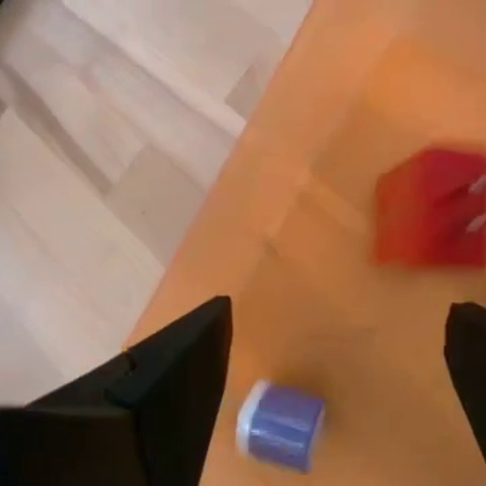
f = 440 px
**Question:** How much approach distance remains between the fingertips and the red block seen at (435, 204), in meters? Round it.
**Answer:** Still 0.07m.

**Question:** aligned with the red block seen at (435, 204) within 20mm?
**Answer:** No.

